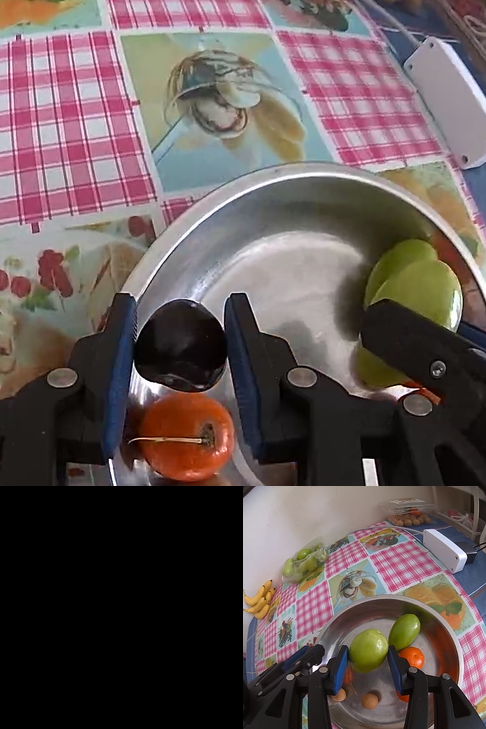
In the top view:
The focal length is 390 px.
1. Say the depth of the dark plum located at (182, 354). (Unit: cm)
Roughly 11 cm from the viewpoint.
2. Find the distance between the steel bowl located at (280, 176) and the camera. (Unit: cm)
Around 18 cm.
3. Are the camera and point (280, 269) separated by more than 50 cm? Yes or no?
No.
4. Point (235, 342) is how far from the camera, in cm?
Close to 10 cm.
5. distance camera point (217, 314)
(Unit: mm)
About 179 mm from the camera.
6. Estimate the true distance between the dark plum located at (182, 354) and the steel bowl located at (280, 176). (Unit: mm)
Around 101 mm, point to point.
